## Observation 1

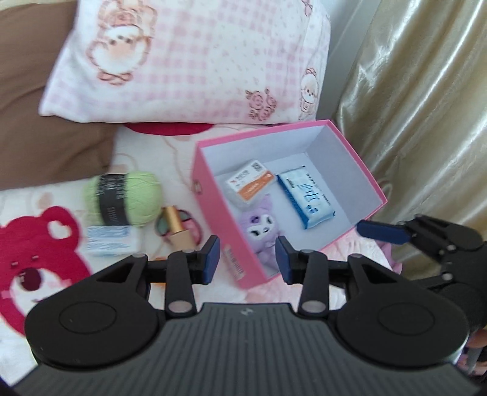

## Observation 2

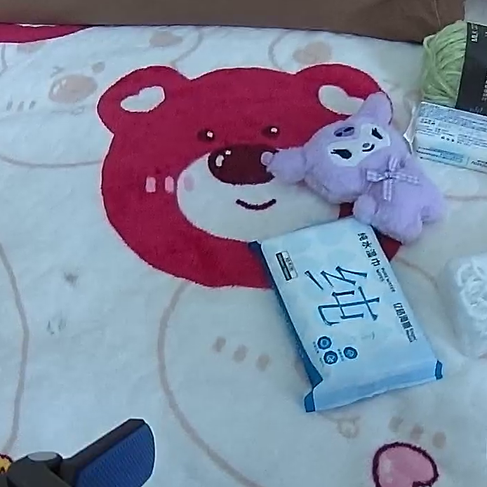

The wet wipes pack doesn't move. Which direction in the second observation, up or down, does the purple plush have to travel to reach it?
Down.
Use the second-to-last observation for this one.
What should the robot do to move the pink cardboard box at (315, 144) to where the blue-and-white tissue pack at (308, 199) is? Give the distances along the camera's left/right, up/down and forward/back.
Left: 0.037 metres, then down: 0.117 metres, then back: 0.067 metres.
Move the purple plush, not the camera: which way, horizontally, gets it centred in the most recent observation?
Left.
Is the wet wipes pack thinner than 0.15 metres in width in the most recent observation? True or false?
True.
